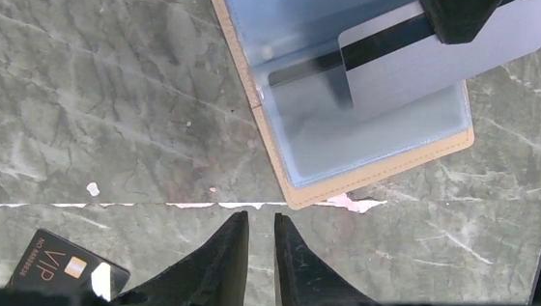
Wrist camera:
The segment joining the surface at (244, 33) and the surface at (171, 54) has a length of 37 millimetres.
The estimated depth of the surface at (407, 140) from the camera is 209 millimetres.
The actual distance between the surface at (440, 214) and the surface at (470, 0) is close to 131 millimetres.
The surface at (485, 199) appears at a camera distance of 231 millimetres.
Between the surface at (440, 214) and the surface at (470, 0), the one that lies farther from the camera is the surface at (440, 214).
